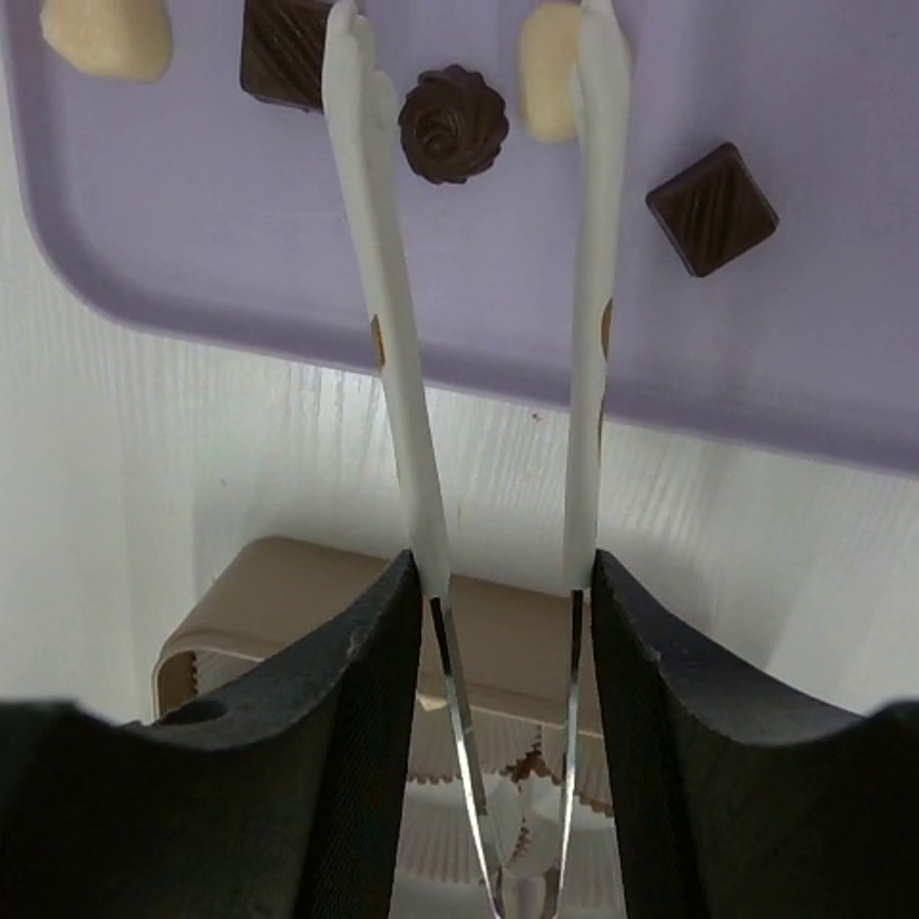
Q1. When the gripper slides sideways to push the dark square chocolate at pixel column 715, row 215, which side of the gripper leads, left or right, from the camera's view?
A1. right

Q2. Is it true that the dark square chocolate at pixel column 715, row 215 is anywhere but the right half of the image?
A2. no

